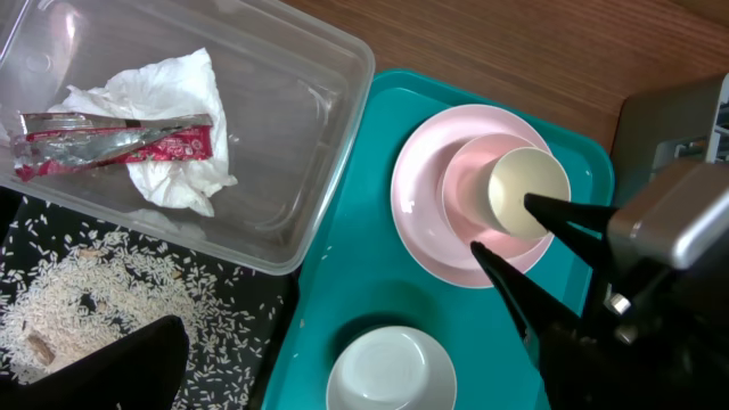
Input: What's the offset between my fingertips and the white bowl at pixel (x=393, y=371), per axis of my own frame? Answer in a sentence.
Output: The move that takes the tool tip to the white bowl at pixel (x=393, y=371), in its own frame, is 1.1 inches right, 9.6 inches down and 7.5 inches forward.
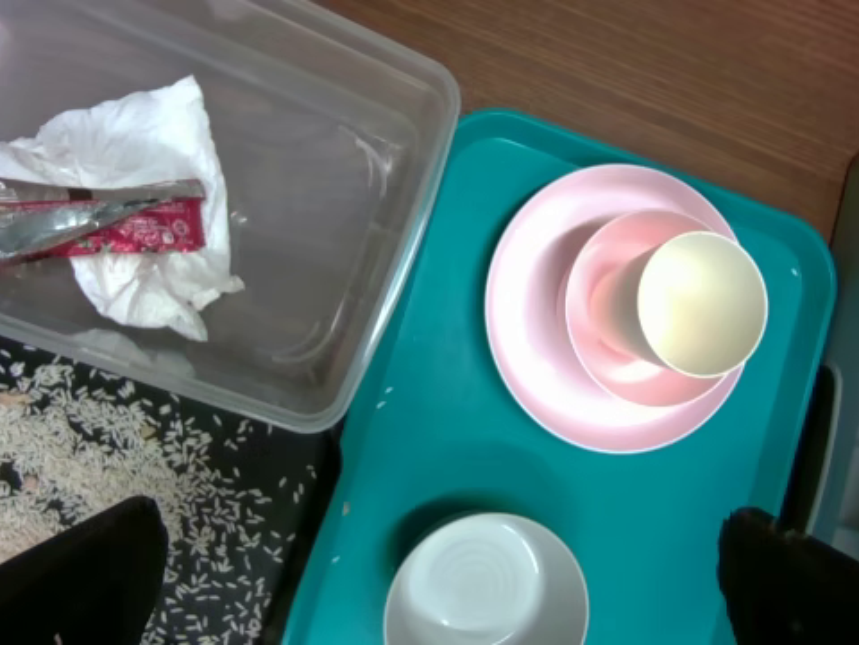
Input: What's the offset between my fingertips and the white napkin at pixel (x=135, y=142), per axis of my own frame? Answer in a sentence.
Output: The move that takes the tool tip to the white napkin, in its own frame, is 6.8 inches left, 0.9 inches up and 10.2 inches forward.
